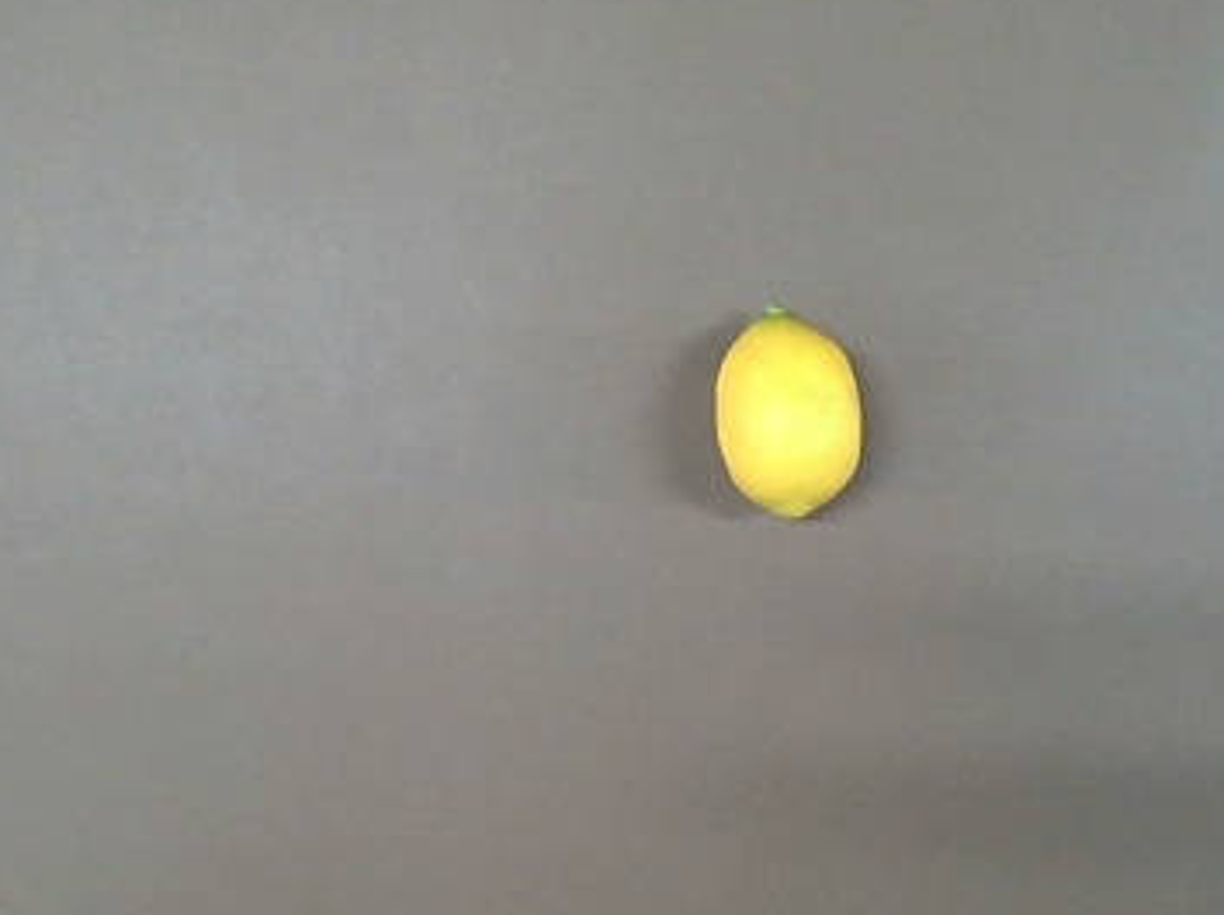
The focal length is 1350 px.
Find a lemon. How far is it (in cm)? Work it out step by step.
Pixel: (792, 417)
Opposite edges: (790, 313), (790, 518)
Span in the image = 518 - 313 = 205 px
True span ≈ 8.9 cm
Depth = focal length · true span / span in the image = 1350 · 8.9 / 205 = 58.6 cm
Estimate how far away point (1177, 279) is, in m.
0.613
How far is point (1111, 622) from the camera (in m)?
0.629
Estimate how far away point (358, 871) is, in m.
0.657
